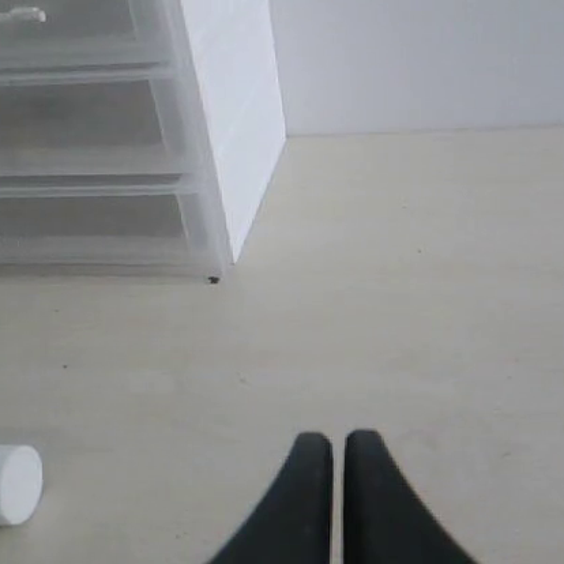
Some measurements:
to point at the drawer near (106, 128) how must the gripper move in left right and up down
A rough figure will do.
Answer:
6 inches left, 1 inch up
